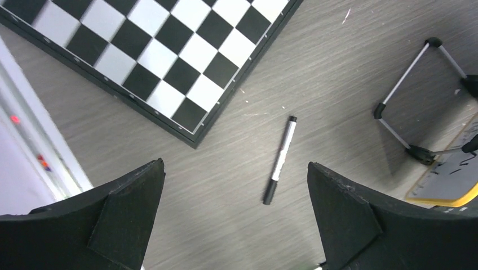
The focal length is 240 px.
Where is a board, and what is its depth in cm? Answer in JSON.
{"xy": [169, 53], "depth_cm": 29.9}
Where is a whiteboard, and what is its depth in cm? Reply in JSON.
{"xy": [445, 188], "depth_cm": 27.8}
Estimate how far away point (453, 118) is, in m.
0.417
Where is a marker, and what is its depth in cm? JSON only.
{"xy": [292, 119], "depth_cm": 36.4}
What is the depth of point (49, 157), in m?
0.318
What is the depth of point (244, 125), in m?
0.355
